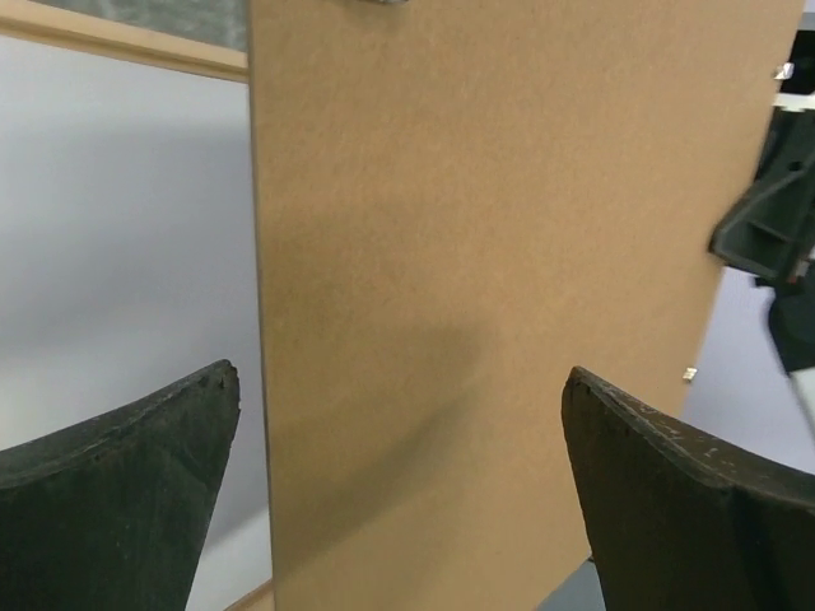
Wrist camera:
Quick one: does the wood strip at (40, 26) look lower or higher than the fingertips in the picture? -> higher
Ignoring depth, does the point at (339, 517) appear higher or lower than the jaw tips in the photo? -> lower
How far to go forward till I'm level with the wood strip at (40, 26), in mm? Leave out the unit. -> 283
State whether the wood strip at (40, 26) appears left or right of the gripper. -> left
